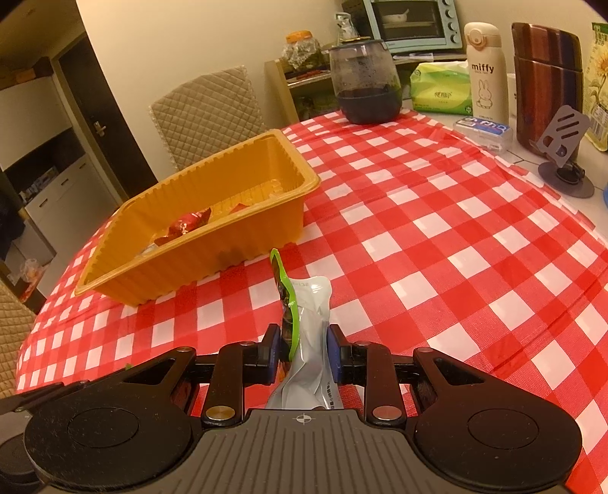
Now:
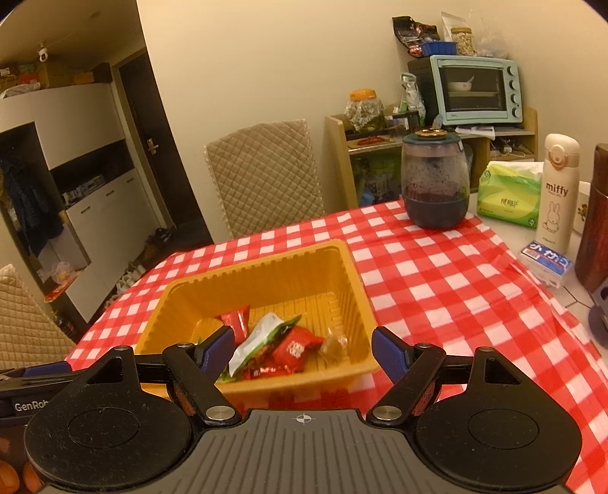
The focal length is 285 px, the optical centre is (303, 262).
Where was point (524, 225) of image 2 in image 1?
[462, 114]
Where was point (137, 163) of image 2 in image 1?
[87, 148]
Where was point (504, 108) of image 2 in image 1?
[442, 36]
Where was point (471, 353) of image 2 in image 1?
[417, 197]
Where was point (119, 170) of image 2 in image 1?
[70, 158]
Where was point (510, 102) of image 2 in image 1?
[448, 30]
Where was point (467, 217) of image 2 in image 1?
[404, 112]
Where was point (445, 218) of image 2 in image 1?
[380, 111]
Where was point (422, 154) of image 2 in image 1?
[348, 55]
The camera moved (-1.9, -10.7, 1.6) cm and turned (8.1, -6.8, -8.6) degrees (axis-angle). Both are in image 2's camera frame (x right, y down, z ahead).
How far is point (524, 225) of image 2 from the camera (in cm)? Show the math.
Match in image 1: (462, 114)
Lens distortion: too large to triangulate
Depth ≈ 41.3 cm
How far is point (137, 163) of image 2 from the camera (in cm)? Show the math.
Match in image 1: (87, 148)
Lens distortion: too large to triangulate
Depth ≈ 264.3 cm
